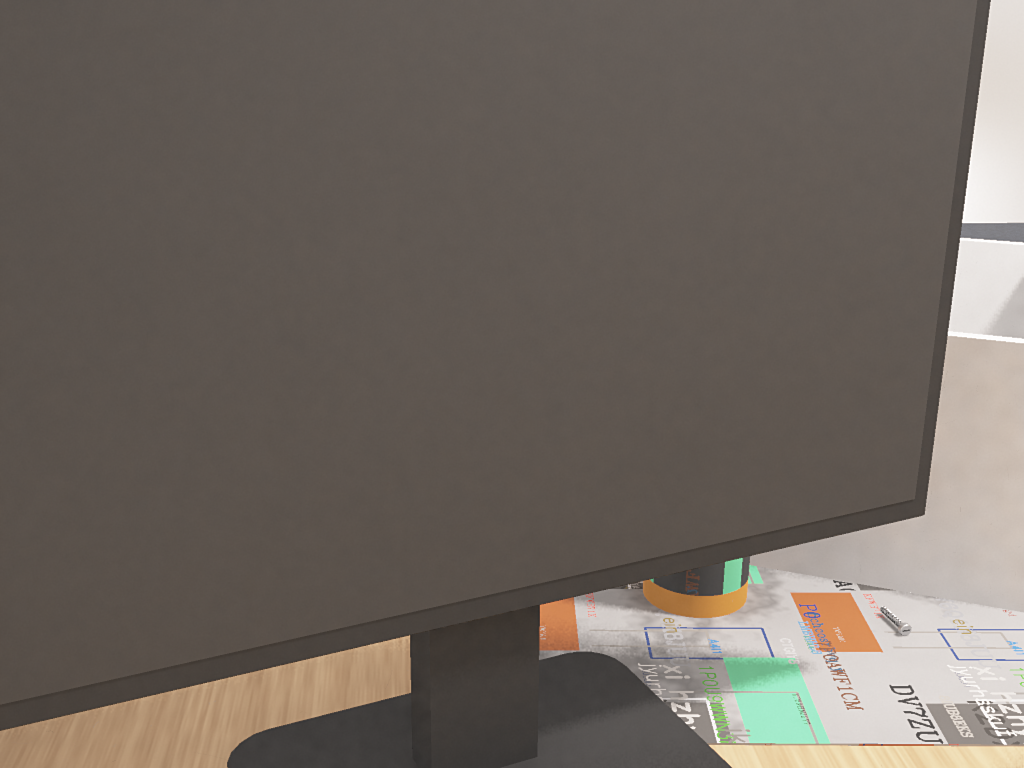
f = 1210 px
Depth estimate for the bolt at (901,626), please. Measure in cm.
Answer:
Roughly 71.2 cm.
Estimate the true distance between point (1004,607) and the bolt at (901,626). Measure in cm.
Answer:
Roughly 8.2 cm.
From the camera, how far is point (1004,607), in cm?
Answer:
Roughly 74.6 cm.
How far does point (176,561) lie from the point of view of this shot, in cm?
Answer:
Roughly 46.3 cm.
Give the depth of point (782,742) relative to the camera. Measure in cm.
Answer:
Roughly 61.4 cm.
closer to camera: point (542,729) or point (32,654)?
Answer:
Point (32,654).
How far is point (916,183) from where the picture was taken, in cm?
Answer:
Roughly 57.0 cm.
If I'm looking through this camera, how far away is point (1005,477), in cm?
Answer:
Roughly 72.2 cm.
